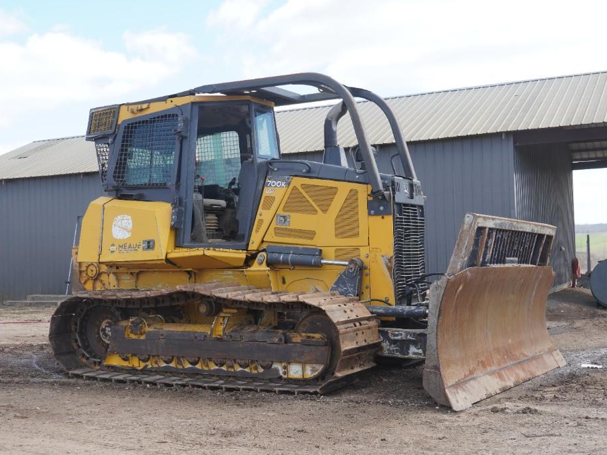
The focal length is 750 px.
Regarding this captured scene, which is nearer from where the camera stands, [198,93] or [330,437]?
[330,437]

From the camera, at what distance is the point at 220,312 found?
8028 millimetres

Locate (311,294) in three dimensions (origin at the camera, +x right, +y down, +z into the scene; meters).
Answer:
(0.08, 0.66, 7.31)

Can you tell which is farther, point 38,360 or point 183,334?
point 38,360

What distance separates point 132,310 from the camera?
28.2ft

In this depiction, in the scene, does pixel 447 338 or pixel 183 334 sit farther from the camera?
pixel 183 334

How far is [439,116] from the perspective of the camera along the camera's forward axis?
63.2ft

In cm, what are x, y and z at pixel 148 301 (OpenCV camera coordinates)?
(-171, 82, 827)

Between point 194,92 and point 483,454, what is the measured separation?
17.3 feet

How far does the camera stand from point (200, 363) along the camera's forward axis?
789cm

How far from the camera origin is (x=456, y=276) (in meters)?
6.63

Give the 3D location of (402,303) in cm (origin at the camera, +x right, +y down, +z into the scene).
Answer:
(106, 81, 792)

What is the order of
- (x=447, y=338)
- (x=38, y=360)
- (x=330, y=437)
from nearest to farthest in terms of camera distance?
(x=330, y=437)
(x=447, y=338)
(x=38, y=360)

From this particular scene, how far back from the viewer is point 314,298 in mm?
7175

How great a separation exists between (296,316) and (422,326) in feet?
5.15

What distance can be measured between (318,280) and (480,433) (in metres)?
2.89

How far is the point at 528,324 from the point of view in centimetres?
854

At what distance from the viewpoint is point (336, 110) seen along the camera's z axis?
8.79 metres

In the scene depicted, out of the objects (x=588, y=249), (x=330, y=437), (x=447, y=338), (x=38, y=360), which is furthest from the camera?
(x=588, y=249)

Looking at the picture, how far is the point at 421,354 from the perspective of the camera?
23.1ft

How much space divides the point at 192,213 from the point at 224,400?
7.39ft

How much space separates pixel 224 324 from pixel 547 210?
15.7 m

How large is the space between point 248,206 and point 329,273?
122 centimetres
